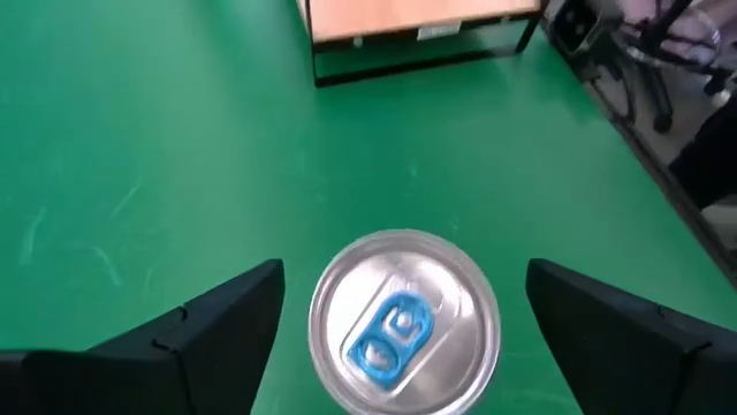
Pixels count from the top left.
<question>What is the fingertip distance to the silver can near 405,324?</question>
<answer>1.8 centimetres</answer>
